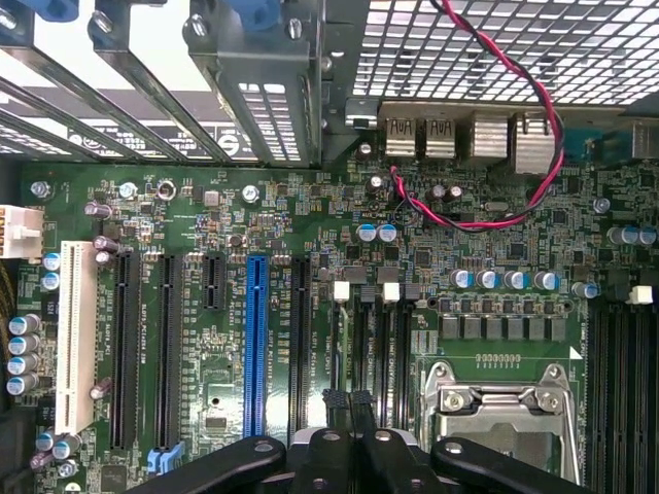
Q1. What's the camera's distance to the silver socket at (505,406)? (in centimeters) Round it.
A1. It's 19 centimeters away.

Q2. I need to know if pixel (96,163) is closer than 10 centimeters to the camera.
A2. No.

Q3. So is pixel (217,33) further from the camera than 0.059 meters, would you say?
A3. Yes.

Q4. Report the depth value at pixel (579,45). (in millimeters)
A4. It's 119 millimeters away.

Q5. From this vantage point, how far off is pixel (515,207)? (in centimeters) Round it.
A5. I'd estimate 20 centimeters.

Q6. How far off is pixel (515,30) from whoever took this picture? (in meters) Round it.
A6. Roughly 0.11 meters from the viewpoint.

